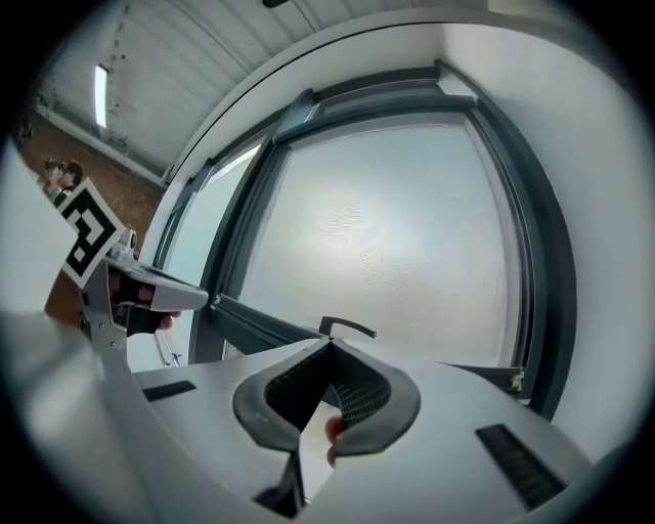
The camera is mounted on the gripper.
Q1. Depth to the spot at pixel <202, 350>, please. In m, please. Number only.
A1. 0.427

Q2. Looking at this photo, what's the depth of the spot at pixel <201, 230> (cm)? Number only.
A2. 92.5

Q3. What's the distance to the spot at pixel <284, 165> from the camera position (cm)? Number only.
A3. 64.4

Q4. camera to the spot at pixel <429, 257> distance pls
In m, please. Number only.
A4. 0.307

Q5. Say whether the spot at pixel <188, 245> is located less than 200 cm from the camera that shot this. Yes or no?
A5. yes

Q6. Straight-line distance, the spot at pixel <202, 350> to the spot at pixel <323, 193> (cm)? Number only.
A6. 71.6

